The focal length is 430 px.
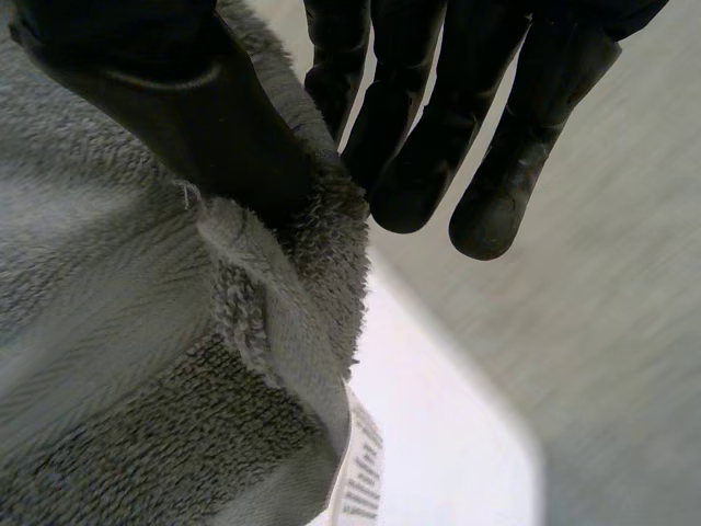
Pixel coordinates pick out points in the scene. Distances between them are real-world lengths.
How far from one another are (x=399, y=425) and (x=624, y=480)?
0.410 metres

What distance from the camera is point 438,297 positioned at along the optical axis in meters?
0.661

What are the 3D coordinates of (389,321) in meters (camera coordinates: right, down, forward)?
(0.058, 0.084, 0.583)

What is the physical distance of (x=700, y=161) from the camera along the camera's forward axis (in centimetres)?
49.5

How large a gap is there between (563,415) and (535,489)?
12.6 cm

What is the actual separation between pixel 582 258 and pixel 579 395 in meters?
0.200

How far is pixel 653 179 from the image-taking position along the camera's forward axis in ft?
1.696

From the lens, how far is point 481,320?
642 mm

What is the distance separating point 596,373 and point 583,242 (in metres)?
0.185

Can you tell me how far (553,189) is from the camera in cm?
56.4

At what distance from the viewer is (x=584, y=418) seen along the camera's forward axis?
614 millimetres

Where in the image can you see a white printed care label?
(360,477)

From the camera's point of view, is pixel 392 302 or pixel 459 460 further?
pixel 392 302

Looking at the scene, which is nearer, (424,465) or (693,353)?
(424,465)

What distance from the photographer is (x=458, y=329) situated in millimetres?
659

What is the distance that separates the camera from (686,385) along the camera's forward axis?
55.3cm

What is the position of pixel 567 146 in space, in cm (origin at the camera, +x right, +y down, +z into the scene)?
(28.2, -14.4, 54.6)
